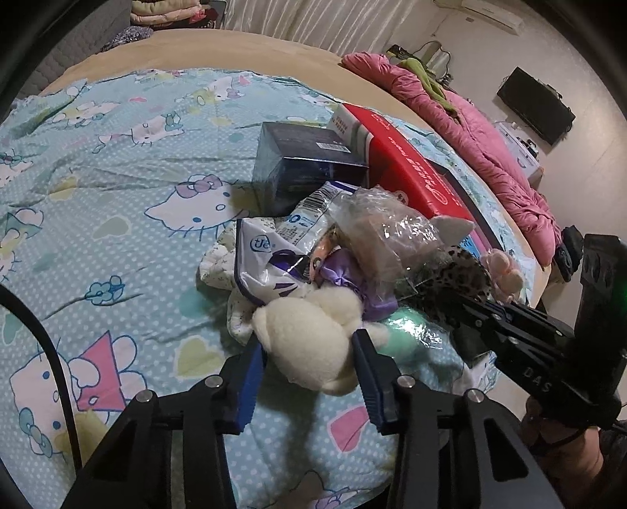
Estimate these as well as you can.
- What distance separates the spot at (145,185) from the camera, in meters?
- Roughly 0.164 meters from the viewpoint.
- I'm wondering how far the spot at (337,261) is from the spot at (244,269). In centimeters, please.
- My estimate is 5.2 centimeters.
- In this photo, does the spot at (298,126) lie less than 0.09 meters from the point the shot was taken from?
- nope
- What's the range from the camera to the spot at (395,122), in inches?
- Approximately 20.9 inches.
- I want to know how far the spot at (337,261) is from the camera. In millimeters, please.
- Roughly 135 millimeters from the viewpoint.
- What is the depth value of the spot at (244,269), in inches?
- It's 4.8 inches away.
